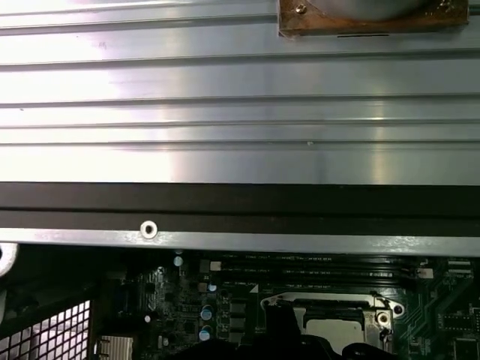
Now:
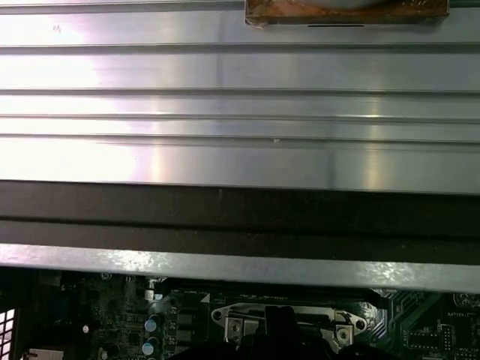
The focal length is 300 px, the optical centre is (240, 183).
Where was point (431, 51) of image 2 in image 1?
[452, 57]
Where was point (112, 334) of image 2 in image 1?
[169, 323]
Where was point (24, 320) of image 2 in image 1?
[96, 310]
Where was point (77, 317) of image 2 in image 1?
[136, 309]
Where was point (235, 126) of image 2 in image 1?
[271, 131]
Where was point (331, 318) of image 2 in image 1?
[371, 304]
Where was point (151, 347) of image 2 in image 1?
[208, 334]
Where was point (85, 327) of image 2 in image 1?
[147, 317]
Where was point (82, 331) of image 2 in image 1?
[145, 320]
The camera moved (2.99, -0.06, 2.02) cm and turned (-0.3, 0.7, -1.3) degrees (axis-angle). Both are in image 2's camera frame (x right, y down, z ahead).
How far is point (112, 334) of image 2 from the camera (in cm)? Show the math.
Same point in image 1: (169, 323)
Lens distortion: small
Corrected for the turn = (169, 323) rotated by (0.3, -0.7, 1.3) degrees = (162, 320)
Shift in x = 162 - 112 = 50 px
Pixels from centre = 162 - 240 = -78 px
Depth = (focal length * move right - pixels from centre * move ahead) / shift = (300 * 2.99 - (-78) * 2.02) / 50 = (897 - (-157.56)) / 50 = 1054.56 / 50 = 21.1 cm
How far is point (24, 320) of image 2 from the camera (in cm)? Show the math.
Same point in image 1: (96, 310)
Lens distortion: small
Corrected for the turn = (96, 310) rotated by (0.3, -0.7, 1.3) degrees = (89, 306)
Shift in x = 89 - 24 = 65 px
Pixels from centre = 89 - 240 = -151 px
Depth = (focal length * move right - pixels from centre * move ahead) / shift = (300 * 2.99 - (-151) * 2.02) / 65 = (897 - (-305.02)) / 65 = 1202.02 / 65 = 18.5 cm
